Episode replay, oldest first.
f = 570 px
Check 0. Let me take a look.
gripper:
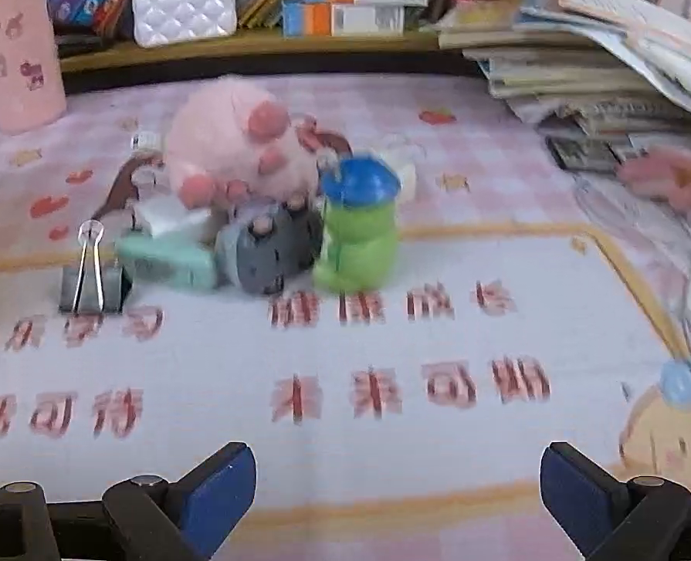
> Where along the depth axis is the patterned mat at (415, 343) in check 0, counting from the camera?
11.6 inches from the camera.
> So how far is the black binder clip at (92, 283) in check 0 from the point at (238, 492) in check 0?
roughly 9.4 inches
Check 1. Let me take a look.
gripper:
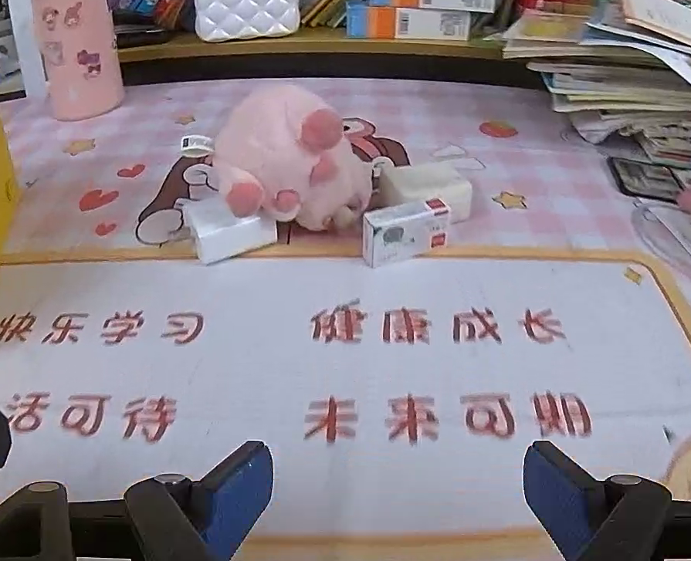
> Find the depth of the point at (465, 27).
The camera is 24.9 inches from the point at (465, 27).
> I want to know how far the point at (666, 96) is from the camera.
17.5 inches or so.
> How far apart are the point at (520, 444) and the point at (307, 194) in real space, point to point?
I'd say 7.3 inches.
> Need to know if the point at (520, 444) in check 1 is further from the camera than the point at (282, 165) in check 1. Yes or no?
no
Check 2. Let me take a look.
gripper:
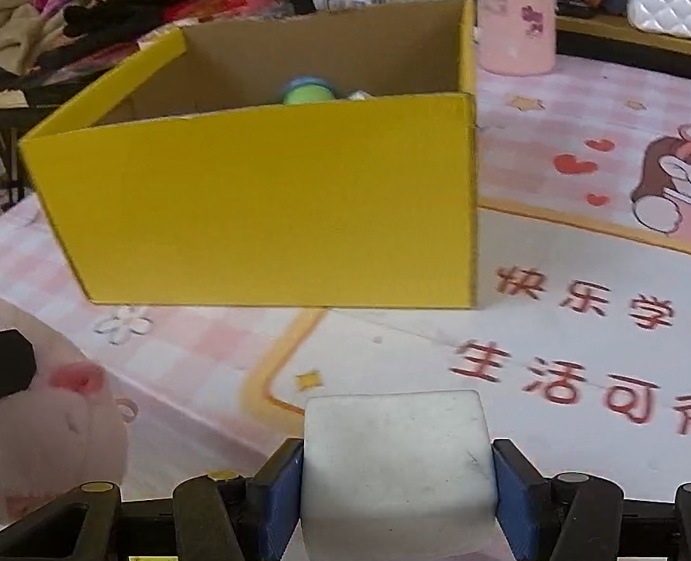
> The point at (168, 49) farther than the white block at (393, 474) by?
About 11.7 inches further away.
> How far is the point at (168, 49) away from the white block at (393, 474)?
~15.9 inches
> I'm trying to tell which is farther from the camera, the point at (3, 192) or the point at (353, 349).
Probably the point at (3, 192).
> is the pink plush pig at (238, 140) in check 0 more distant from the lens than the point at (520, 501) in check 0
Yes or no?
yes
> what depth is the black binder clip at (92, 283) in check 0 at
Looks like 12.4 inches.
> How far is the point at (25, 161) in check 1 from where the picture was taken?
Estimated at 19.7 inches.
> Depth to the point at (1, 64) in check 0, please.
19.7 inches from the camera.
